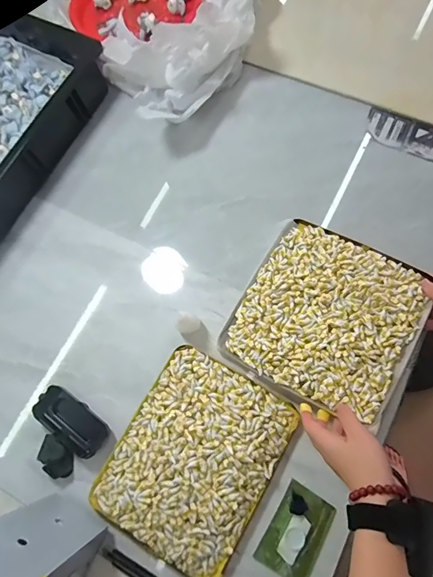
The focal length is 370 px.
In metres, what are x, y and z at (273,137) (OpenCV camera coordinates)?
(0.102, -0.264, 0.652)

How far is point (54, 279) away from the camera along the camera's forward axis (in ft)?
2.04

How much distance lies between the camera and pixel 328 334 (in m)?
0.49

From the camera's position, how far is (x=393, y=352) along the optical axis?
473mm

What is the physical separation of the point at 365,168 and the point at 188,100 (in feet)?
1.05

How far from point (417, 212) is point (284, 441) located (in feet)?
1.33

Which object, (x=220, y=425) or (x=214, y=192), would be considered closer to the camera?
(x=220, y=425)

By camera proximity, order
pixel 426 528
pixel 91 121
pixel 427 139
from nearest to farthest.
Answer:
pixel 426 528
pixel 427 139
pixel 91 121

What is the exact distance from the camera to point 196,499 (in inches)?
18.64

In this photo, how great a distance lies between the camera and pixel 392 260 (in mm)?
524

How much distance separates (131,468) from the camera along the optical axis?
0.50m

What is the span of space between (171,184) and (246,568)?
0.57 metres

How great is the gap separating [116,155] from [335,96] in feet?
1.30

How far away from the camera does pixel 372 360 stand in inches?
18.73

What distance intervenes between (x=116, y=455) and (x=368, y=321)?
0.39 meters

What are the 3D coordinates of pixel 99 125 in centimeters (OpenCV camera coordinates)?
(-20.5, -28.9, 68.3)

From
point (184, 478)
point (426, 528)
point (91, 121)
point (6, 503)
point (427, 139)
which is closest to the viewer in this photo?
point (426, 528)

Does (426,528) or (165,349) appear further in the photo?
(165,349)

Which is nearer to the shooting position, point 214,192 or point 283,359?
point 283,359

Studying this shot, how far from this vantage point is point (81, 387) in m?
0.56

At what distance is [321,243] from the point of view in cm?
55.0

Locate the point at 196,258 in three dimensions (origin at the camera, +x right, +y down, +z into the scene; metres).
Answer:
(-0.031, -0.048, 0.608)

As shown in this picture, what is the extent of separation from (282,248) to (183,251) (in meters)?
0.16
